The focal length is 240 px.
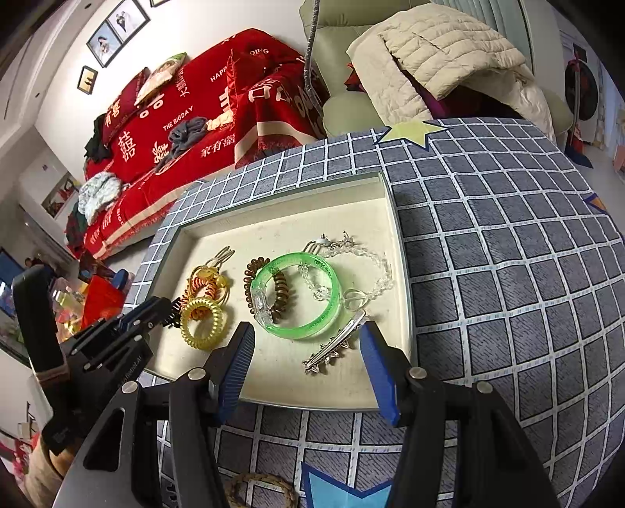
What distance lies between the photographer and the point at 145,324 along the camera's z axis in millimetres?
169

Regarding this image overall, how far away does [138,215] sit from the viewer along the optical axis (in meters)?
1.224

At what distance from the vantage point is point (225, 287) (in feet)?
0.820

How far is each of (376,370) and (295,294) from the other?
0.134 metres

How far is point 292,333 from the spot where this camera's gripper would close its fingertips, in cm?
4.9

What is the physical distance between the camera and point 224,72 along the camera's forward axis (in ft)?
3.447

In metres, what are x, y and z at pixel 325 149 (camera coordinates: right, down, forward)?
(0.032, -0.186, 0.347)

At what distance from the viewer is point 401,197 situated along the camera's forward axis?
0.237 meters

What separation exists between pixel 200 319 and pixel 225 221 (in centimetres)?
13.4

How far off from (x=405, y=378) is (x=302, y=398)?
0.112 meters

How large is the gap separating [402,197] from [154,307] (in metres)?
0.274

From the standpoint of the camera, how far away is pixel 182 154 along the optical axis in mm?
1061

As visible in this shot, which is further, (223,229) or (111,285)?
(111,285)

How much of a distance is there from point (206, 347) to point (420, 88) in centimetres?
63.8

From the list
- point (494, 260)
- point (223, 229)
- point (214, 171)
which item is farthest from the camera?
point (214, 171)

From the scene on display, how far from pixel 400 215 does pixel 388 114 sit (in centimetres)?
40.5

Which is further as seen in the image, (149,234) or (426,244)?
(149,234)

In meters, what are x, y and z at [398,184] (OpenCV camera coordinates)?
(0.106, -0.095, 0.250)

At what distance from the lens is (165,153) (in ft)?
4.599

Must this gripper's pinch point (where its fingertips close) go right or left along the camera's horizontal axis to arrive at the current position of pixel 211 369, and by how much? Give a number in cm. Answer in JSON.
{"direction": "left", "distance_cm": 3.7}

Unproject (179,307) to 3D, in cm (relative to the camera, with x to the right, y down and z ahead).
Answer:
(-14.7, 4.7, 25.1)

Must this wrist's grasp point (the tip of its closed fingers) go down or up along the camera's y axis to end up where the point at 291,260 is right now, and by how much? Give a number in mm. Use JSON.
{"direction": "up", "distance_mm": 43}

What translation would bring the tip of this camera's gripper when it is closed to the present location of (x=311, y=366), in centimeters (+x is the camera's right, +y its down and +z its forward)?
(0.3, 3.8, 4.0)

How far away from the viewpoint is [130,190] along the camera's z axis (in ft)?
4.283

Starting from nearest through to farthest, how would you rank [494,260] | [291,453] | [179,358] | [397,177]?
1. [291,453]
2. [494,260]
3. [179,358]
4. [397,177]

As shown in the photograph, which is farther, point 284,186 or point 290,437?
point 284,186

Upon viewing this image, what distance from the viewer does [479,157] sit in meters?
0.226
